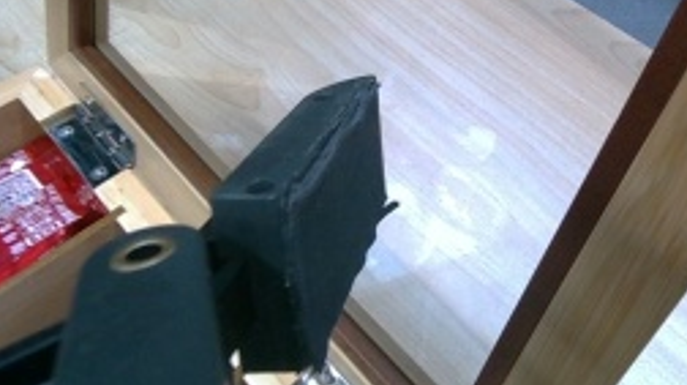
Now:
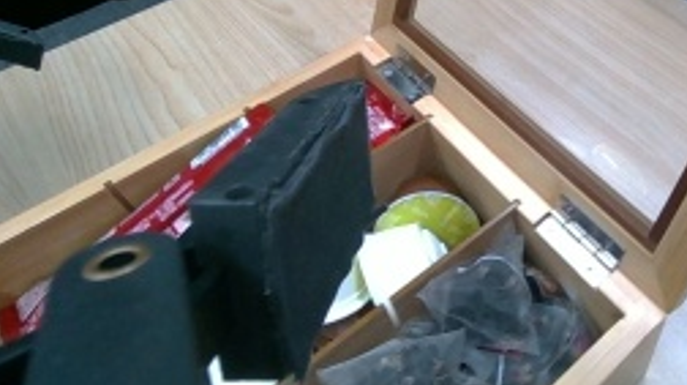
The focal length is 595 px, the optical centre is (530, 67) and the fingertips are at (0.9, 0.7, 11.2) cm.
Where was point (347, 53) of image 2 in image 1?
out of view
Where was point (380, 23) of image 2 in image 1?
[54, 49]
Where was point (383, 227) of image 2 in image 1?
out of view
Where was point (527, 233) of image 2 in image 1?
out of view
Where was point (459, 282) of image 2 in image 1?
out of view
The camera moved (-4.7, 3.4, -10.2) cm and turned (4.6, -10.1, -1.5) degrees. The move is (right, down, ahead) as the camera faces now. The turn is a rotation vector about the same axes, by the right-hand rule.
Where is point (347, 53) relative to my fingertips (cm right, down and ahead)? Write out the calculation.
Same point in image 1: out of view, so can't triangulate
Depth by eye ≈ 34.1 cm
Right of the camera = (x - centre x) × depth / focal length = (347 - 530) × 34.1 / 595 = -10.5 cm
Down from the camera = (y - centre y) × depth / focal length = (53 - 67) × 34.1 / 595 = -0.8 cm
From the fingertips = (right, down, depth) - fingertips = (-10.5, -0.8, 34.1) - (0.9, 0.7, 11.2) = (-11.4, -1.5, 22.9) cm
Would closing now pinch that exact spot? no
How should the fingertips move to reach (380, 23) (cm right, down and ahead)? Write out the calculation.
Same point in image 1: (54, 49)
Lens distortion: small
Corrected for the turn = (54, 49) rotated by (-4.6, 10.1, 1.5) degrees = (206, 86)
Parallax in x = 206 - 380 = -174 px
Pixels from centre = 206 - 530 = -324 px
Depth = (focal length × move right - pixels from centre × move ahead) / parallax = (595 × (-4.7) - (-324) × (-10.2)) / (-174) = (-2796.5 - 3304.8) / (-174) = -6101.3 / (-174) = 35.1 cm
Right of the camera = (x - centre x) × depth / focal length = (380 - 530) × 35.1 / 595 = -8.8 cm
Down from the camera = (y - centre y) × depth / focal length = (23 - 67) × 35.1 / 595 = -2.6 cm
From the fingertips = (right, down, depth) - fingertips = (-8.8, -2.6, 35.1) - (0.9, 0.7, 11.2) = (-9.7, -3.3, 23.9) cm
Would closing now pinch that exact spot? no
